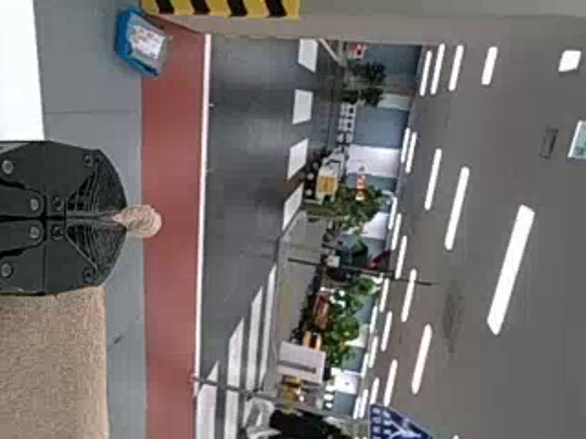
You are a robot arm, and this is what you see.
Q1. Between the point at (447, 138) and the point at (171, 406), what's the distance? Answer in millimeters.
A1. 6831 mm

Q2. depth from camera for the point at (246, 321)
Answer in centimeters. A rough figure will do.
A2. 526 cm

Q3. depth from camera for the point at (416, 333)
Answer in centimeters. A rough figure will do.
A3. 790 cm

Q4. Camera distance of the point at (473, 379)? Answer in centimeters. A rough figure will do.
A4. 450 cm

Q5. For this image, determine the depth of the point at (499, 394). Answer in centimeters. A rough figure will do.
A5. 378 cm

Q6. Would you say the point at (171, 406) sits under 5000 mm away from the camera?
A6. yep

